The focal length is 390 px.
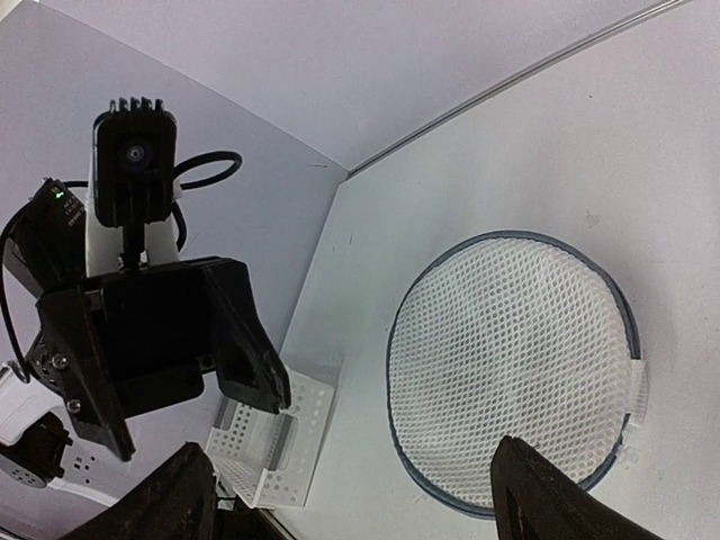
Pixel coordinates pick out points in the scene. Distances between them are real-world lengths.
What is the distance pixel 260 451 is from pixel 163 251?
59.8cm

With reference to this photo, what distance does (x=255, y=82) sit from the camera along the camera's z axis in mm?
739

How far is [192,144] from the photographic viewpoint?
761 mm

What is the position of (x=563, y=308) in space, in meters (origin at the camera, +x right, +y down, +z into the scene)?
(0.108, 0.019, 0.177)

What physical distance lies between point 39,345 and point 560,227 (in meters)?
0.48

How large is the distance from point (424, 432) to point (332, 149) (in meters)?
0.78

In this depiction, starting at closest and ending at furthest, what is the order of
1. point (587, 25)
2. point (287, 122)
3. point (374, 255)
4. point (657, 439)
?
point (657, 439), point (587, 25), point (374, 255), point (287, 122)

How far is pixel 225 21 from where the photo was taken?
0.59 m

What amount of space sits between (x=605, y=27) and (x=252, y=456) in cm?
94.2

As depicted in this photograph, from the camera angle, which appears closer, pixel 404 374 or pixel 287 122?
pixel 404 374

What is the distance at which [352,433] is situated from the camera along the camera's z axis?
1.560ft

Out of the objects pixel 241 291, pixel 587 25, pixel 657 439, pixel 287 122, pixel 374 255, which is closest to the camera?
pixel 241 291

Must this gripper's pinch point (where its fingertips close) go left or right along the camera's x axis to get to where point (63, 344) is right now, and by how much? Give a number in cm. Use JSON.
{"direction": "left", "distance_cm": 10.5}

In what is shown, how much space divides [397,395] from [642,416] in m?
0.18

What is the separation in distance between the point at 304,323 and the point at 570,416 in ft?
2.07

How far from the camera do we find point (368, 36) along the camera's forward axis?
563mm

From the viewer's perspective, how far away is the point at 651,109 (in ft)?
0.93

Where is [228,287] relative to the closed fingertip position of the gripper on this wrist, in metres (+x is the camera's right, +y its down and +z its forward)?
(-0.055, -0.044, 0.070)

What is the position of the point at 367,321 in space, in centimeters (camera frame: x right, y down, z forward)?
(2.2, 7.4, 56.7)

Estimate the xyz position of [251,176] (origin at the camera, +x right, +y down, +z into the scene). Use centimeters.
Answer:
(-22.4, -21.0, 82.2)

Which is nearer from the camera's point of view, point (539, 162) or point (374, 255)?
point (539, 162)

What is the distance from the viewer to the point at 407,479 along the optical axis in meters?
0.36

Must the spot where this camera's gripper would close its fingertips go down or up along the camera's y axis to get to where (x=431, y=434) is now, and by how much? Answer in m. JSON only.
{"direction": "down", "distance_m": 0.048}

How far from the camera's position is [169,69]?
74.3 cm

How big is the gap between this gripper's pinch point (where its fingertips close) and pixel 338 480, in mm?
424

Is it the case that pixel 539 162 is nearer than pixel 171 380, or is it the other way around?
pixel 171 380

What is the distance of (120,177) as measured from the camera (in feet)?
0.46
